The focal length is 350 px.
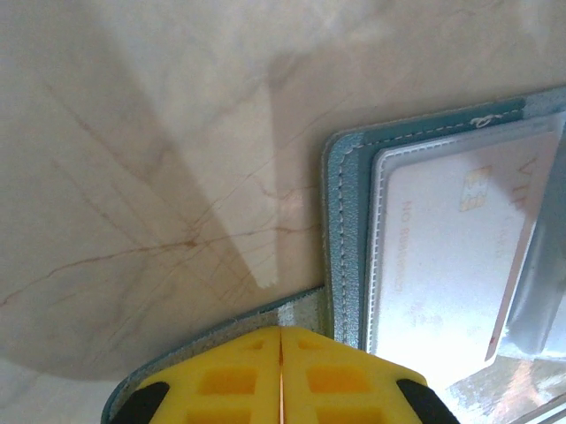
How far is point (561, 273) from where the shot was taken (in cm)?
13.0

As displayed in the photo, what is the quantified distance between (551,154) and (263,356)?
10.2cm

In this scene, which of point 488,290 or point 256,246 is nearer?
point 256,246

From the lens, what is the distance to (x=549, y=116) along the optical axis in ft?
0.315

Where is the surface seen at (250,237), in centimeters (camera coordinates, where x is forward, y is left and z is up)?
(7.9, 0.6, -0.5)

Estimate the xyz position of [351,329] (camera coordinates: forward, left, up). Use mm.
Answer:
(100, -21, -33)

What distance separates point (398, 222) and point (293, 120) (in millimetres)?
40

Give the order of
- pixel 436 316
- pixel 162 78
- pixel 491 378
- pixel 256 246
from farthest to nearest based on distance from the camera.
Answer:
pixel 491 378 → pixel 436 316 → pixel 256 246 → pixel 162 78

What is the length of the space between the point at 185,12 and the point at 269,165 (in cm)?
3.1

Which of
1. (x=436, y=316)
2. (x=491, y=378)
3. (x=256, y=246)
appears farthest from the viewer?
(x=491, y=378)

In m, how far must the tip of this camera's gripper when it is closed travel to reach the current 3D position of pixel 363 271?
0.029

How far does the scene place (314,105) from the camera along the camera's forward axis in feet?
0.235

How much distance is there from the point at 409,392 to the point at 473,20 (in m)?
0.080

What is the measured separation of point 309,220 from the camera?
0.083 meters

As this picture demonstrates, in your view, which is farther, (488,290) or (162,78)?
(488,290)

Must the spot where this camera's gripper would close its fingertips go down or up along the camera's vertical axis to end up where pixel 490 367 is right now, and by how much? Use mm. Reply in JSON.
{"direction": "down", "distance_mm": 33}

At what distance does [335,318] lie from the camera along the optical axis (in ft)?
0.312

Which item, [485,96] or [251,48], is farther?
[485,96]

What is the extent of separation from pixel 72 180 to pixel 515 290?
0.144m

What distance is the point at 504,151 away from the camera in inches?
3.74

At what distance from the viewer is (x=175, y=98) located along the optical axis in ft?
0.201

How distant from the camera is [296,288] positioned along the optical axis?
90 millimetres

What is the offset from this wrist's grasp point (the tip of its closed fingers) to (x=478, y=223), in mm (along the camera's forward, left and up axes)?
(10, -59, 32)

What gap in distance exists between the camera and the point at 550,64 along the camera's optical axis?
92 mm

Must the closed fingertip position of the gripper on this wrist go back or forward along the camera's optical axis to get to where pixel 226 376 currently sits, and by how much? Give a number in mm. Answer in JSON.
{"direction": "back", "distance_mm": 22}

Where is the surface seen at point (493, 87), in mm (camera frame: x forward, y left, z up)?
(88, -55, 32)
